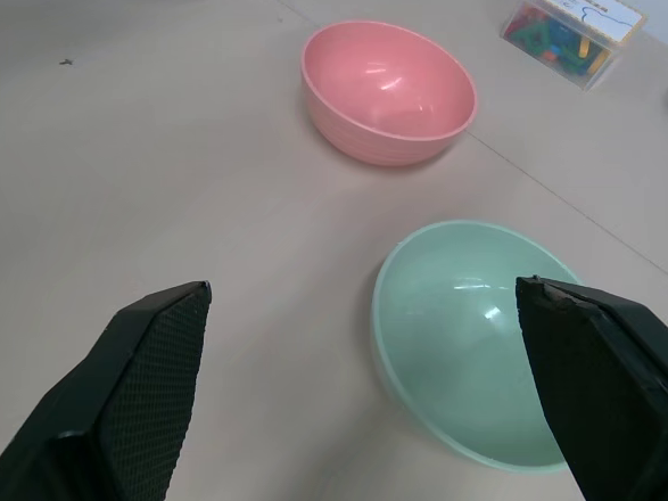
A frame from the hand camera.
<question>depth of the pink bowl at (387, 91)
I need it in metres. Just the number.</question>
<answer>0.384</answer>
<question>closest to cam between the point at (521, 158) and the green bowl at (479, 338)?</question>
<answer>green bowl at (479, 338)</answer>
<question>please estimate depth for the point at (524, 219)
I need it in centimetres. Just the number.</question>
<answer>36.2</answer>
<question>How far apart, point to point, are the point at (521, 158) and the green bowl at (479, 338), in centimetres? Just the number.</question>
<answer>20.3</answer>
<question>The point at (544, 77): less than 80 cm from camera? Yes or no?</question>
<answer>yes</answer>
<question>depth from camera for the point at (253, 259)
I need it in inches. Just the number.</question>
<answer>11.2</answer>
